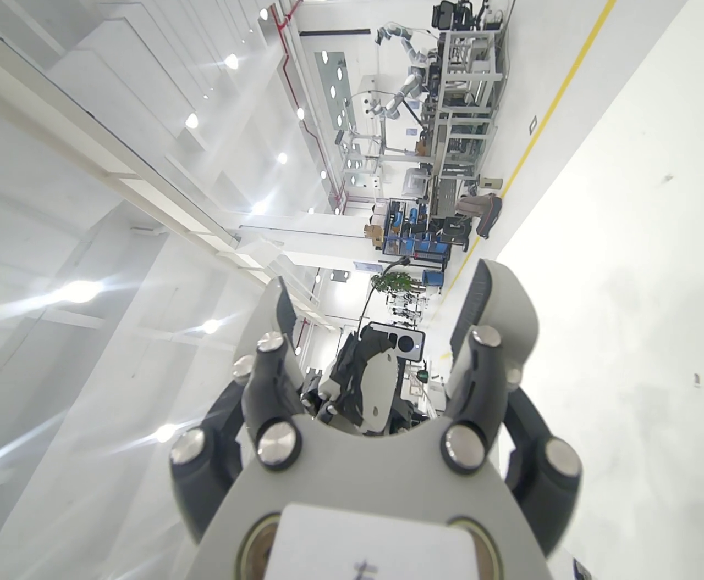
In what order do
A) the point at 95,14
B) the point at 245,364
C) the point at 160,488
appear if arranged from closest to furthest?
the point at 245,364
the point at 95,14
the point at 160,488

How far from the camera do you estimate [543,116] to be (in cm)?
210.0

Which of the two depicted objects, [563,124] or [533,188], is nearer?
[563,124]

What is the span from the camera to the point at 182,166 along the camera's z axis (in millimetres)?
3991

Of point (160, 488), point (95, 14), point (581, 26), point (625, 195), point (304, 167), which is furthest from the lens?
point (304, 167)

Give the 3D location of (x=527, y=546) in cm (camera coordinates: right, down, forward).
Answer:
(3.3, 5.8, 5.1)

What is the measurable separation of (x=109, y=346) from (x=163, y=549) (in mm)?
3945

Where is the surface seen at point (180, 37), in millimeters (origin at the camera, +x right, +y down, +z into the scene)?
(-2774, -3370, 3515)

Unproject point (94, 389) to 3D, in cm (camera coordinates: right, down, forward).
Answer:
(-376.3, 159.3, 330.2)

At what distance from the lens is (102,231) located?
11.765 feet

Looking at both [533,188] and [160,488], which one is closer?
[533,188]

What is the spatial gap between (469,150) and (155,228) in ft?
17.71

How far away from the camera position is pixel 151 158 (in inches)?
136.12

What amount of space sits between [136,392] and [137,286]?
1.69 m

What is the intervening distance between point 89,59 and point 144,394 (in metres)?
4.60

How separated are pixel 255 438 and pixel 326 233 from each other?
540.1 cm

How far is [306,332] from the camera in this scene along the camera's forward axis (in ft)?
26.14

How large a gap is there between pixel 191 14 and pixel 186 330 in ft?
16.67

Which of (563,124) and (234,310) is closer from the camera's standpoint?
(563,124)

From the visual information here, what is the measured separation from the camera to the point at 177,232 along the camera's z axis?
414.8 cm

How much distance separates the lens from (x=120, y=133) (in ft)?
10.03

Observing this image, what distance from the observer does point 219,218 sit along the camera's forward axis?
466.6 centimetres

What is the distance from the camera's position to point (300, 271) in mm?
6960
